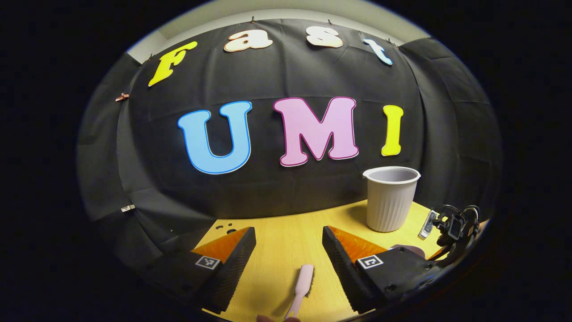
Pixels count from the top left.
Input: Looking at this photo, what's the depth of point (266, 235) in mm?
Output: ~520 mm
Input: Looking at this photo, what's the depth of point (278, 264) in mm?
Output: ~357 mm
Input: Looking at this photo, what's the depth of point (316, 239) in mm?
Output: ~471 mm
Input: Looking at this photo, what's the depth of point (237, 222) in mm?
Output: ~603 mm
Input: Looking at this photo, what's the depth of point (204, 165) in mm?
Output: ~467 mm
